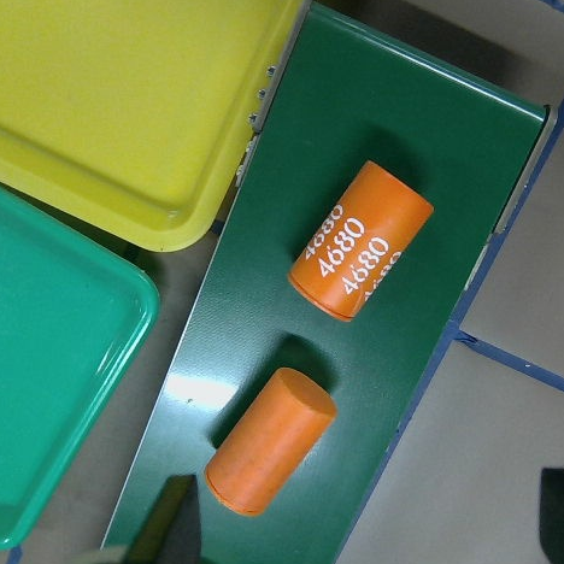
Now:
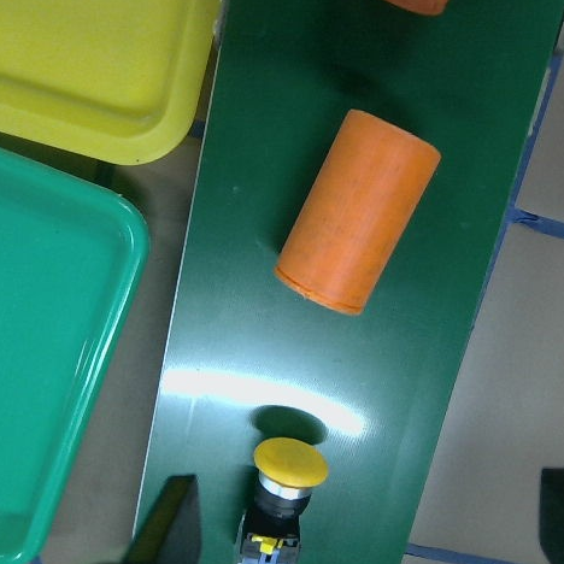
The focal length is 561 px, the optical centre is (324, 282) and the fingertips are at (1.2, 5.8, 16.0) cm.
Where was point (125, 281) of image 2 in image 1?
[136, 337]
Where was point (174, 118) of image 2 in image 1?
[197, 221]
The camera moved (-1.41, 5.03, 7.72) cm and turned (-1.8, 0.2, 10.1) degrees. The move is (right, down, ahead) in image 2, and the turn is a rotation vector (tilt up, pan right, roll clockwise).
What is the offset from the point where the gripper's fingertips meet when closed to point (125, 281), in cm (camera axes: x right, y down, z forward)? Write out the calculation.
Same point in image 1: (136, 337)
Lens distortion: small
With the camera's turn undone = (136, 337) rotated by (1.8, -0.2, -10.1) degrees = (145, 352)
Shift in y = 352 - 281 = 71 px
Pixels from centre = 352 - 282 = 70 px
Depth = (focal length × move down - pixels from centre × move ahead) / shift = (561 × 5.03 - 70 × 7.72) / 71 = (2821.83 - 540.4) / 71 = 2281.43 / 71 = 32.1 cm
Right of the camera = (x - centre x) × depth / focal length = (125 - 324) × 32.1 / 561 = -11.4 cm
Down from the camera = (y - centre y) × depth / focal length = (281 - 282) × 32.1 / 561 = -0.1 cm
Offset = (right, down, depth) - fingertips = (-11.4, -0.1, 32.1) - (1.2, 5.8, 16.0) = (-12.6, -5.9, 16.1) cm
Between the fingers? no
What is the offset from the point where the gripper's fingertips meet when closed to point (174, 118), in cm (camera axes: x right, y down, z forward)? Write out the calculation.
Same point in image 1: (197, 221)
Lens distortion: small
With the camera's turn undone = (197, 221) rotated by (1.8, -0.2, -10.1) degrees = (184, 227)
Shift in y = 227 - 118 = 109 px
Pixels from centre = 227 - 282 = -55 px
Depth = (focal length × move down - pixels from centre × move ahead) / shift = (561 × 5.03 - (-55) × 7.72) / 109 = (2821.83 - (-424.6)) / 109 = 3246.43 / 109 = 29.8 cm
Right of the camera = (x - centre x) × depth / focal length = (174 - 324) × 29.8 / 561 = -8.0 cm
Down from the camera = (y - centre y) × depth / focal length = (118 - 282) × 29.8 / 561 = -8.7 cm
Offset = (right, down, depth) - fingertips = (-8.0, -8.7, 29.8) - (1.2, 5.8, 16.0) = (-9.2, -14.5, 13.8) cm
Between the fingers? no
